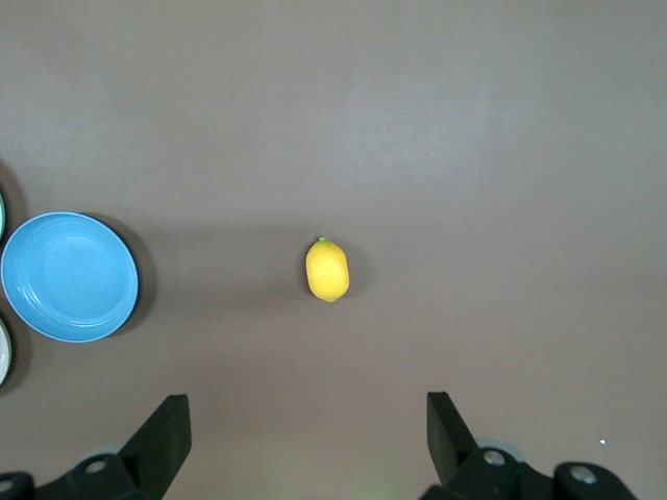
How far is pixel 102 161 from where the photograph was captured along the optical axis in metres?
0.583

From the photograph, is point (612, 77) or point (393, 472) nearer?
point (612, 77)

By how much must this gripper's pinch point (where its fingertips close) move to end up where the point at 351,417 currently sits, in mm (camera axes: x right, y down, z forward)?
(37, 211, 493)

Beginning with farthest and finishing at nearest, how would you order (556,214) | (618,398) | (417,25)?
(618,398), (556,214), (417,25)

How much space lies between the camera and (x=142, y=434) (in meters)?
0.119

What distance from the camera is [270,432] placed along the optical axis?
0.662m

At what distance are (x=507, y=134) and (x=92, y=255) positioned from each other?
0.635m

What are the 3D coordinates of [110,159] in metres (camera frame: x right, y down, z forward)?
(-0.327, -0.134, 0.583)

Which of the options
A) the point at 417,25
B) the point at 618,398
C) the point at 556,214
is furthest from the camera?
the point at 618,398

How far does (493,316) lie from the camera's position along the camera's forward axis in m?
0.625

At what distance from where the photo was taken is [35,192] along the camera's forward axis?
591 mm

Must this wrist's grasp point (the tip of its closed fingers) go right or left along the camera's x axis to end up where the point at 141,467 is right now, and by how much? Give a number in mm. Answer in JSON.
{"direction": "left", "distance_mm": 44}

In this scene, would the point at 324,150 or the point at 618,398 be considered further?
the point at 618,398

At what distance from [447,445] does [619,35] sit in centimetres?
66.3

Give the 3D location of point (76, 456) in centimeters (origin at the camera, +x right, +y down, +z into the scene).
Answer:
(-43.4, 34.4, 66.9)

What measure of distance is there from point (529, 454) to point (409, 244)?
0.418 m

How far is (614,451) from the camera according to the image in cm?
66.9

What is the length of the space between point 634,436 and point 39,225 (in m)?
0.993

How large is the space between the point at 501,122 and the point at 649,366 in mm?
460

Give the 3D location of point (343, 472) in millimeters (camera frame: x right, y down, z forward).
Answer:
(13, 372, 675)

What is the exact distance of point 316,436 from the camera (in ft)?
2.175

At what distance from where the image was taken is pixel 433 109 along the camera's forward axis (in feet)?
1.868

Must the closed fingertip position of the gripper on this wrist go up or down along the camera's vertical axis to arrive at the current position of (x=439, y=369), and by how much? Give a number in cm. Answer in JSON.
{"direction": "down", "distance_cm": 12.8}

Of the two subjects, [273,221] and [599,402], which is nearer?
[273,221]

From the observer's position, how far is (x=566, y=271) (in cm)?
61.2

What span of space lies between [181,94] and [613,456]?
0.894m

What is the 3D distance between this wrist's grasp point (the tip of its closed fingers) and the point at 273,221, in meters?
0.455
